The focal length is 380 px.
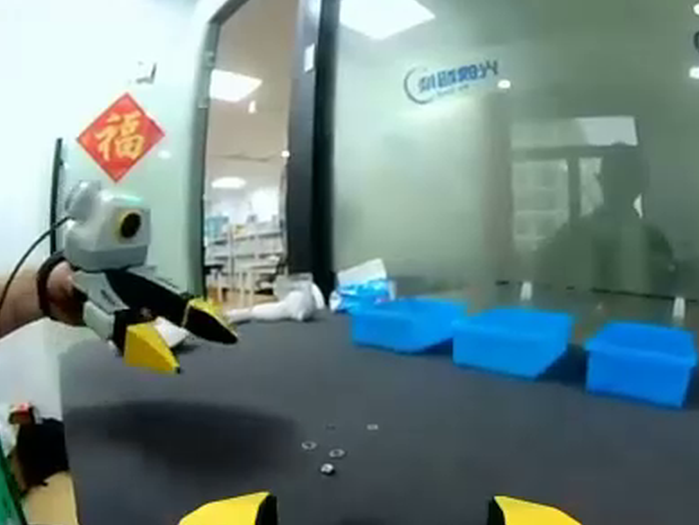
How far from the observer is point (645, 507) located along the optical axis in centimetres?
12.8

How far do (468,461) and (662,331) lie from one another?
0.349 metres

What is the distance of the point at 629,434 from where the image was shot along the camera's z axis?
21.3cm

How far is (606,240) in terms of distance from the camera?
0.537 metres

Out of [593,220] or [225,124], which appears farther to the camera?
[225,124]

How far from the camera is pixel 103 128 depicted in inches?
56.20

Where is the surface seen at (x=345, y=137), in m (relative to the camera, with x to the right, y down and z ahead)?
(-0.014, -0.340, 0.995)

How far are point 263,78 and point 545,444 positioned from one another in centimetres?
157.2

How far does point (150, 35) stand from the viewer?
1507 millimetres

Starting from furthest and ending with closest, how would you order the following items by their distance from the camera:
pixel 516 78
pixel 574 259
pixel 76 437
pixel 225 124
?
pixel 225 124 > pixel 516 78 > pixel 574 259 > pixel 76 437

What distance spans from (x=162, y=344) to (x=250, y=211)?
1.326 m

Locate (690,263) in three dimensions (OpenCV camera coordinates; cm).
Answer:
(53.5, -2.5, 42.5)

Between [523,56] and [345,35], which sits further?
[345,35]

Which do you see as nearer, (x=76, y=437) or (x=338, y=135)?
(x=76, y=437)

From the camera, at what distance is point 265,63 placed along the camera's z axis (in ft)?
4.620

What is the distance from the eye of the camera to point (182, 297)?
1.007ft

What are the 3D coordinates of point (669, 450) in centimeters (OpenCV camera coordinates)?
(23.1, 12.7, 17.6)

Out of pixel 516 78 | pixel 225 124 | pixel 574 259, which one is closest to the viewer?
pixel 574 259

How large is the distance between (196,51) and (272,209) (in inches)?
43.62

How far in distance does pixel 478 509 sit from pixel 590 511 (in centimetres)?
6.4

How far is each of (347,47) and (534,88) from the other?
0.589 meters

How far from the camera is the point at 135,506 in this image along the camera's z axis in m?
0.160

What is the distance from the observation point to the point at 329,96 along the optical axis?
1036 mm
